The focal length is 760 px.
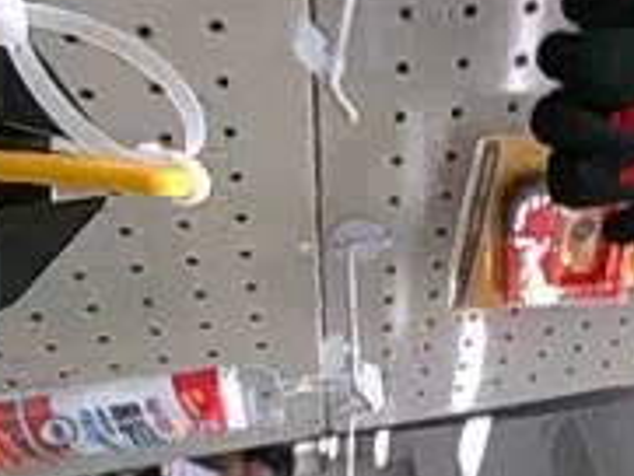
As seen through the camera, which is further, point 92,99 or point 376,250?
point 376,250

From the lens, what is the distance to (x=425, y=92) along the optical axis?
0.362 meters

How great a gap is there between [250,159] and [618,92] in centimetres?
20.5

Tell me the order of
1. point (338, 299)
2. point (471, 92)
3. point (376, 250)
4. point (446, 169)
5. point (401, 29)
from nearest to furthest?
1. point (401, 29)
2. point (471, 92)
3. point (446, 169)
4. point (376, 250)
5. point (338, 299)

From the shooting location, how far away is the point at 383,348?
51.4 cm

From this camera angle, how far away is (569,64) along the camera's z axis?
217 millimetres

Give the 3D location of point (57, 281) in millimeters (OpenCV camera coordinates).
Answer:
(-135, 22, 424)

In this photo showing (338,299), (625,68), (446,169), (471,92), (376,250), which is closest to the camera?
(625,68)

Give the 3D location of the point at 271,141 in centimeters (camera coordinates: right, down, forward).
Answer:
(-2.1, -4.7, 37.2)

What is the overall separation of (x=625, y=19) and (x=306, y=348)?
0.331 m

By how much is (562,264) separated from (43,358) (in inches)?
12.04

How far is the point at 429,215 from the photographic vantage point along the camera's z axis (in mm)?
426

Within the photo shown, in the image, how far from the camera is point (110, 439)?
0.360 meters

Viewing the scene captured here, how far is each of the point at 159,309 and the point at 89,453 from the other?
10.4cm

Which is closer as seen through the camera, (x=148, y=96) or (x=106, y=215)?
(x=148, y=96)

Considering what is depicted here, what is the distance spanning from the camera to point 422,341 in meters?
0.515

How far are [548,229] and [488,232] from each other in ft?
0.106

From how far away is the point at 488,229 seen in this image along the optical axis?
0.405 meters

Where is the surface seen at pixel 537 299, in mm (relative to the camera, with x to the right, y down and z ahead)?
(129, 36, 435)

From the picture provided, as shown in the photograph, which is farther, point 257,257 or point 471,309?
point 471,309

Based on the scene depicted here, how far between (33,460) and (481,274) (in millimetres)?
240

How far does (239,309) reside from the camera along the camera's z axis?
0.465m

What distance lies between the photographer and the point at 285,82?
1.139 ft
